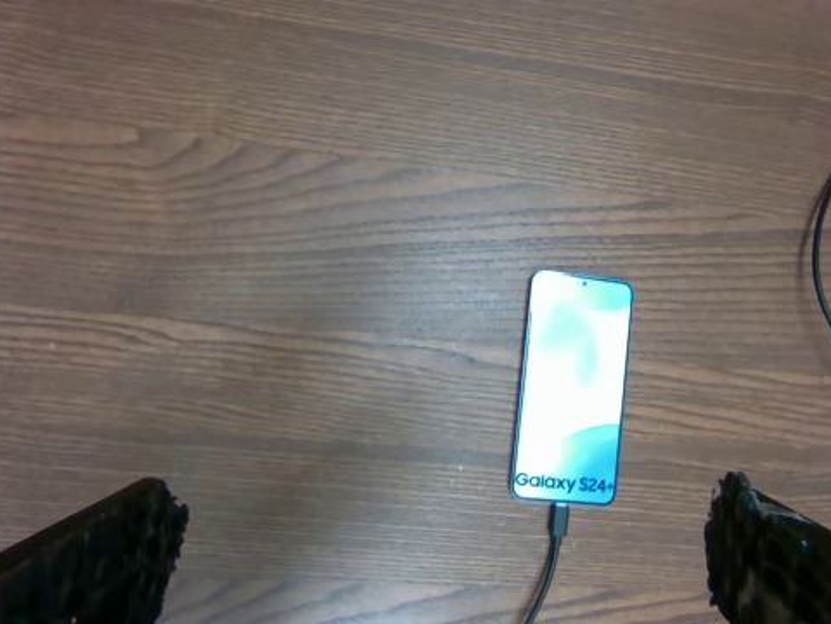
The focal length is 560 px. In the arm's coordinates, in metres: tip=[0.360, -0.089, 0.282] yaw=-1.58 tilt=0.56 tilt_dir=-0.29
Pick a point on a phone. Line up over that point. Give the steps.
Phone: pixel (579, 304)
Going straight down, the gripper lands at: (375, 397)
Error right in the picture: about 0.141 m
Error up in the picture: about 0.066 m
Picture right, in the arm's axes = (cos(yaw), sin(yaw)) = (cos(-1.58), sin(-1.58)) = (-0.009, -1.000)
Picture up, in the arm's axes = (-sin(yaw), cos(yaw)) = (1.000, -0.009)
Move = error right * picture right + error up * picture up = 0.141 * (-0.009, -1.000) + 0.066 * (1.000, -0.009) = (0.065, -0.142) m
New position = tip + move = (0.360, -0.089) + (0.065, -0.142) = (0.425, -0.231) m
Distance to move = sqrt(0.065^2 + (-0.142)^2) = 0.156 m
Lined up already (within 0.02 m)? 0.156 >= 0.02, so no
